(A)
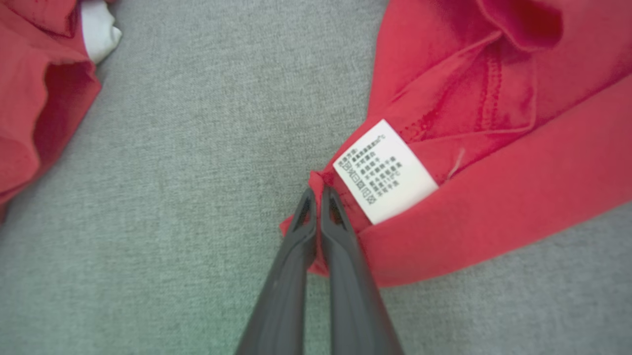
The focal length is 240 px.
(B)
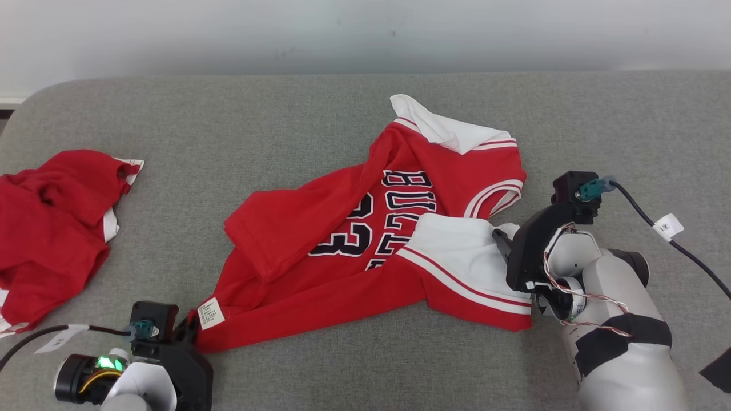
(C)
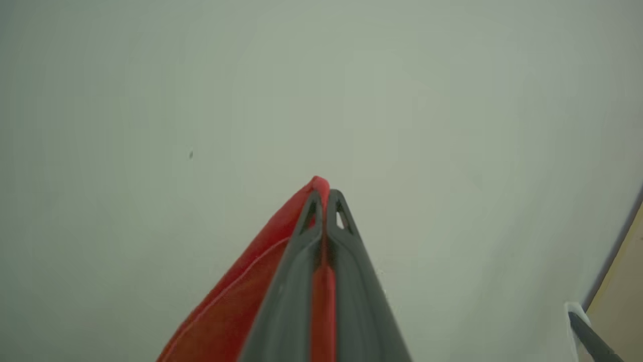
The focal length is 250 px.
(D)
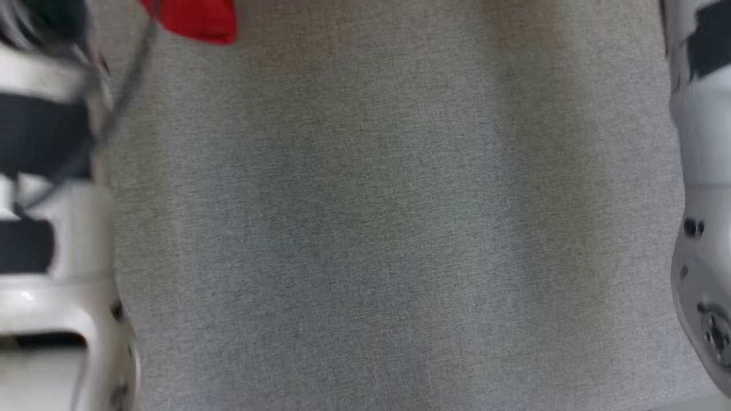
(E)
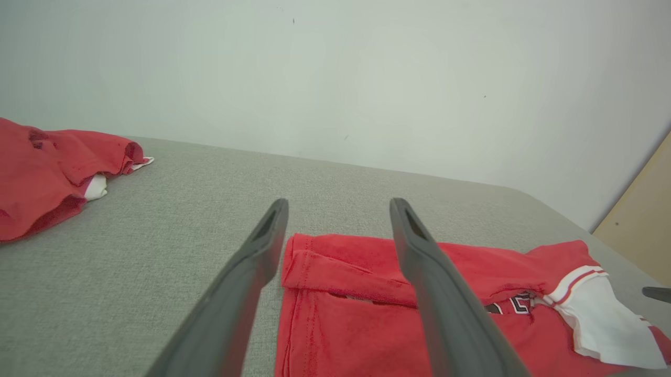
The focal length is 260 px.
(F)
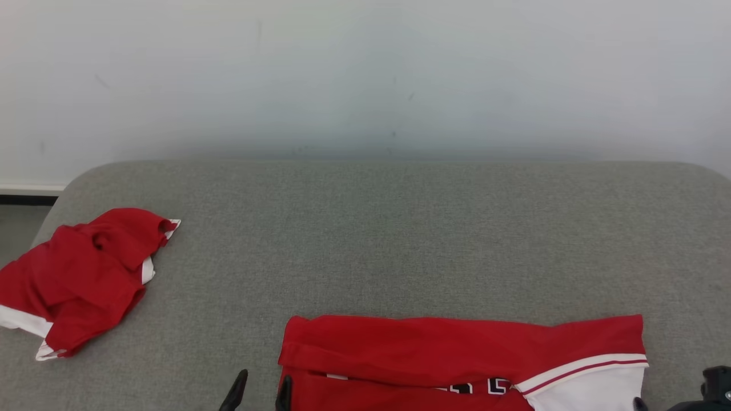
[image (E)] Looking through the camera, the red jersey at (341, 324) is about 0.189 metres away.
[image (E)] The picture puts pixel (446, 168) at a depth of 0.828 metres.
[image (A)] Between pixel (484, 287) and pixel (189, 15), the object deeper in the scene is pixel (189, 15).
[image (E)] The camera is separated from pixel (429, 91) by 0.700 metres.
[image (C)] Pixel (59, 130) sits 0.236 metres from the camera.
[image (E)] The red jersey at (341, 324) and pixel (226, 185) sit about 0.232 metres from each other.
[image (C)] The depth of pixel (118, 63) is 0.248 metres.
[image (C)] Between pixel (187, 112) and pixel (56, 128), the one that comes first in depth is pixel (56, 128).
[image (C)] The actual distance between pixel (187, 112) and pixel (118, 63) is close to 0.099 metres.
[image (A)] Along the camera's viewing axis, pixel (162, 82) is 0.116 metres out.
